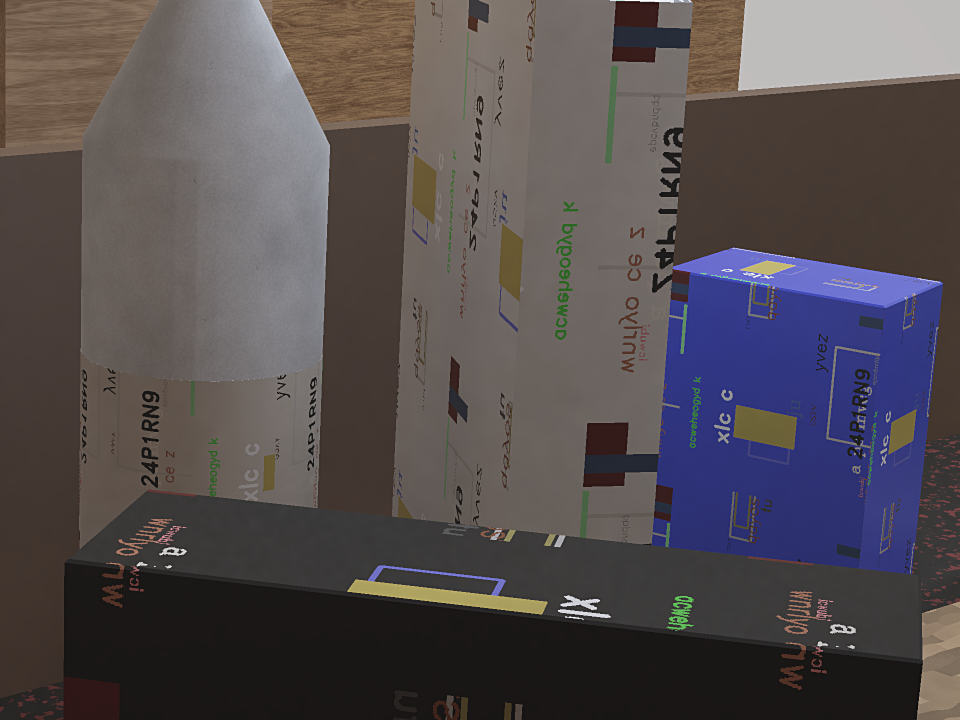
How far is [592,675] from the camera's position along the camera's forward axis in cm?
51.1

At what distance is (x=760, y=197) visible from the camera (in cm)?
135.5

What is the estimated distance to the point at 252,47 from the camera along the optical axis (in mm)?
752

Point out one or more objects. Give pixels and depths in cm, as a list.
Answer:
- box [795, 410]: 87.5 cm

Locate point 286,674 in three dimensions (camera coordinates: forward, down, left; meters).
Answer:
(0.525, 0.076, 0.047)

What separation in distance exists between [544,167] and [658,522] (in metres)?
0.234

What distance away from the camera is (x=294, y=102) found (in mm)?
761

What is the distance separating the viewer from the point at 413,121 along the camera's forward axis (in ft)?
2.983

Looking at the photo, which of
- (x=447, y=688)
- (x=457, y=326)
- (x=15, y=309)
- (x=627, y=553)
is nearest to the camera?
(x=447, y=688)

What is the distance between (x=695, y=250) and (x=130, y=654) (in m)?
0.831

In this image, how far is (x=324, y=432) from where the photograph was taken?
1141 millimetres

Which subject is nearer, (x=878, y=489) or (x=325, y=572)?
(x=325, y=572)

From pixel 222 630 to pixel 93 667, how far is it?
36mm

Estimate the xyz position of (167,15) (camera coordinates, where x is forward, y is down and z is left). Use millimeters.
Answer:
(752, -119, 108)

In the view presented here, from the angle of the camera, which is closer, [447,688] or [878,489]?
[447,688]

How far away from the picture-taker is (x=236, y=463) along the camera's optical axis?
0.766 meters

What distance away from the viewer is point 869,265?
1453 mm

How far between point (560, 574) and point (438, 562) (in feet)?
0.100
